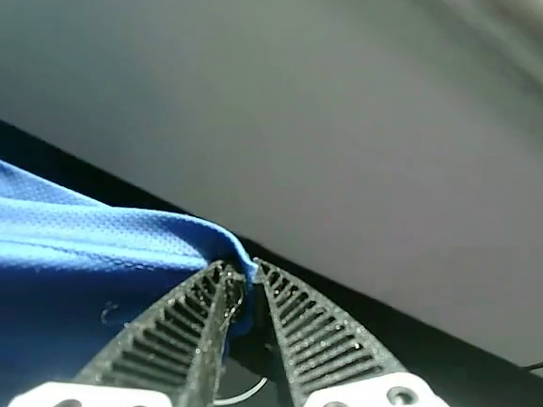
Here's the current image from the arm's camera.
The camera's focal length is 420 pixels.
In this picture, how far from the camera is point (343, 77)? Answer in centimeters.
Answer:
It's roughly 27.4cm from the lens.
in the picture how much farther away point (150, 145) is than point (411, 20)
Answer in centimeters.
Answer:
9.4cm.
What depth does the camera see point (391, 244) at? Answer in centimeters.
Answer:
Estimated at 37.0cm.
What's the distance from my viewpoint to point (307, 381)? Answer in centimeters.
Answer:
Depth: 8.6cm.
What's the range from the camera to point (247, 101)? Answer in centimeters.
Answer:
Close to 29.6cm.
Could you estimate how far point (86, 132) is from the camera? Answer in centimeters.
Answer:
34.3cm or so.
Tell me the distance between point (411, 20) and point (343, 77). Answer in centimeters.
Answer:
approx 5.2cm
